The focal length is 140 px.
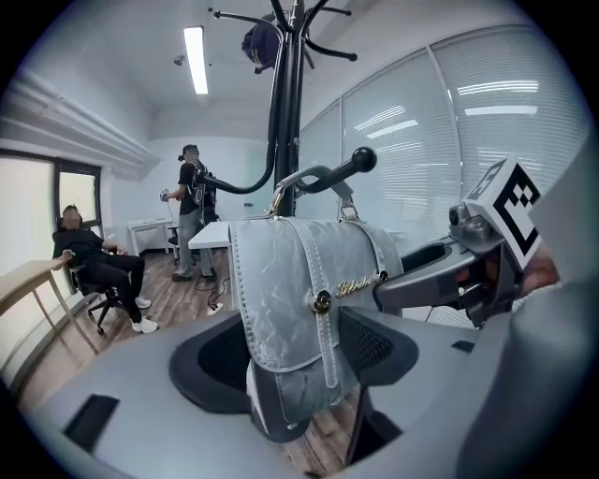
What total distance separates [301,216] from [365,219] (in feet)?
4.439

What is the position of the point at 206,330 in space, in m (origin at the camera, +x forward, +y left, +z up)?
(0.052, 0.043, -0.043)

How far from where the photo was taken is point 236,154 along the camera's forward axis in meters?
2.618

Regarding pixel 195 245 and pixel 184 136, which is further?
pixel 184 136

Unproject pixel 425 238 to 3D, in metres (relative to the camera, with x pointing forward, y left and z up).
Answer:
(0.766, -0.855, 0.004)

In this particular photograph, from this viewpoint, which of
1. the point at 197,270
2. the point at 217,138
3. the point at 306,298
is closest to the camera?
the point at 306,298

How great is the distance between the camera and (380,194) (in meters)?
1.062

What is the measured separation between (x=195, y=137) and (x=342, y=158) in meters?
2.959

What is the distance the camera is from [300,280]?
0.277 ft

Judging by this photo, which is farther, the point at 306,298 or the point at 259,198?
the point at 259,198

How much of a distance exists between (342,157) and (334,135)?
357 mm

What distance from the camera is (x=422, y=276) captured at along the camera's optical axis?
9.1cm

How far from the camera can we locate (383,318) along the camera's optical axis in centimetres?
6.1

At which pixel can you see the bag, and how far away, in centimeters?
(300, 298), 8.1 centimeters

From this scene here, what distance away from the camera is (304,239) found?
0.308 ft

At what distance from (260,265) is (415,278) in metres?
0.120

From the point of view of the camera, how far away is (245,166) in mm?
2769

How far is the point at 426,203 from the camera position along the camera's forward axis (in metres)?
0.737
